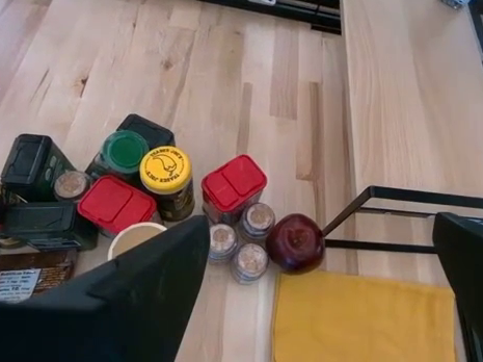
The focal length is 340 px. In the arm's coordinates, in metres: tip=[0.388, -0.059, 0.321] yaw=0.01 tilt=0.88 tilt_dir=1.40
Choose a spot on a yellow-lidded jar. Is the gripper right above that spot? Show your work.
Yellow-lidded jar: at (165, 167)
Where the gripper would land: (241, 322)
Gap right in the picture ≈ -0.093 m
Gap up in the picture ≈ 0.129 m
Picture right, in the arm's axes = (cos(yaw), sin(yaw)) = (cos(0.01), sin(0.01)) = (1.000, 0.010)
Picture up, in the arm's axes = (-sin(yaw), cos(yaw)) = (-0.010, 1.000)
Move = gap right × picture right + gap up × picture up = -0.093 × (1.000, 0.010) + 0.129 × (-0.010, 1.000) = (-0.094, 0.128) m
New position = tip + move = (0.388, -0.059) + (-0.094, 0.128) = (0.294, 0.069) m
Length of the move = √((-0.094)² + 0.128²) = 0.159 m
Lined up (within 0.02 m)? 0.159 ≥ 0.02, so no
